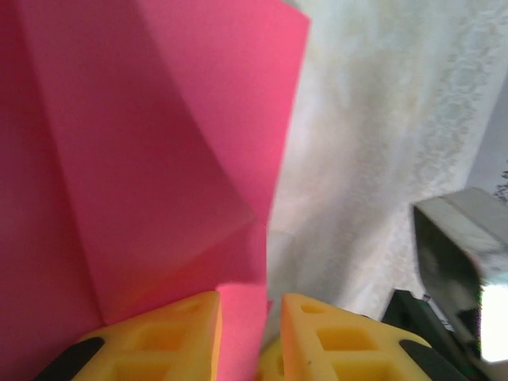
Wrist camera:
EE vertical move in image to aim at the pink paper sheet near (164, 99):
up
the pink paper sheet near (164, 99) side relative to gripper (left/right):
left
